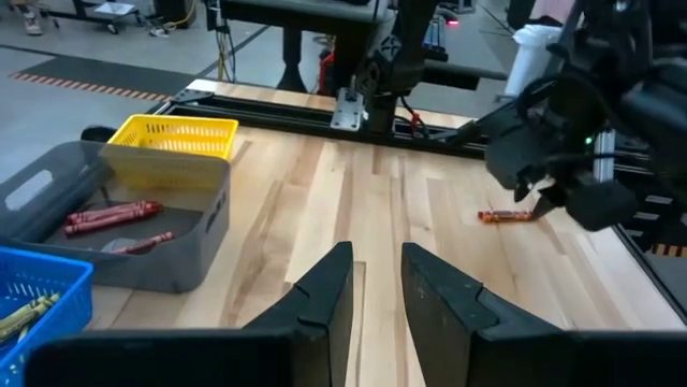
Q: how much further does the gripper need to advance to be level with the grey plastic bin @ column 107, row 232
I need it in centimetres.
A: 25.9
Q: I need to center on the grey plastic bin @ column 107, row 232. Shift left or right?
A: left
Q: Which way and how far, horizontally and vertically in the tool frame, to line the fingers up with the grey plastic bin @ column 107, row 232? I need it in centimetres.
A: 28.5 left, 11.8 down
